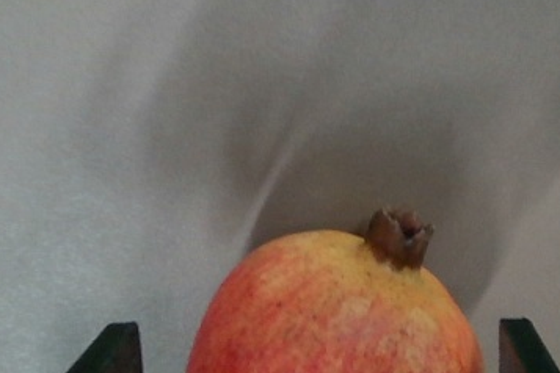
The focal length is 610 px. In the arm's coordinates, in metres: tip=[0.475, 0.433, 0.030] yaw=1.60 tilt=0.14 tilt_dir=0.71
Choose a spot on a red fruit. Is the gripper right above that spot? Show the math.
Red fruit: at (334, 367)
Where the gripper would land: (321, 331)
Offset right in the picture ≈ 0.002 m
Offset up in the picture ≈ 0.009 m (measured parallel to the ground, though from here the point appears below the landing spot)
Picture right, in the arm's axes = (cos(yaw), sin(yaw)) = (cos(1.60), sin(1.60)) = (-0.029, 1.000)
Picture up, in the arm's axes = (-sin(yaw), cos(yaw)) = (-1.000, -0.029)
Move = offset right × picture right + offset up × picture up = 0.002 × (-0.029, 1.000) + 0.009 × (-1.000, -0.029) = (-0.009, 0.002) m
Goal = tip + move = (0.475, 0.433) + (-0.009, 0.002) = (0.466, 0.435) m
Distance to move = √((-0.009)² + 0.002²) = 0.009 m
Lined up (within 0.02 m)? 0.009 < 0.02, so yes
